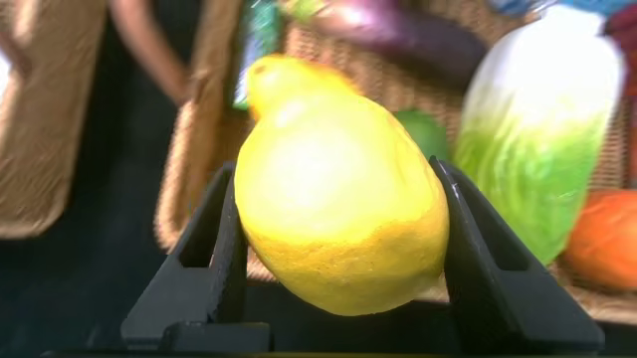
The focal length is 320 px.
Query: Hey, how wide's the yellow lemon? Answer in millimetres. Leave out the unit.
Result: 67
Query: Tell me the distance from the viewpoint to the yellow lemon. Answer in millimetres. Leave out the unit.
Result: 85
